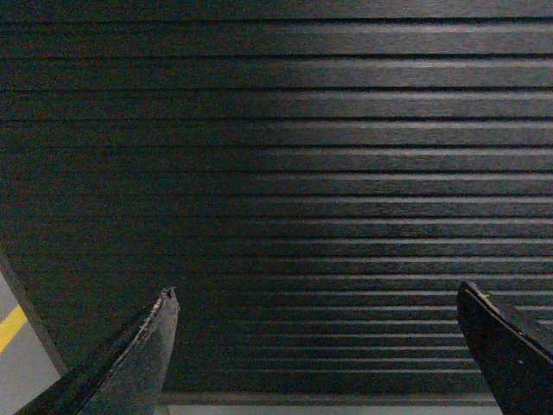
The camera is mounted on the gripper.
more remote of the point at (x=187, y=121) and the point at (x=191, y=266) - The point at (x=191, y=266).
the point at (x=130, y=154) z distance from camera - 27.3 centimeters.
which nearer the point at (x=3, y=74) or the point at (x=403, y=358) - The point at (x=3, y=74).
viewer distance to the point at (x=473, y=118) - 26.3 centimeters.
the point at (x=536, y=93) depth from viewpoint - 24.5 centimeters.
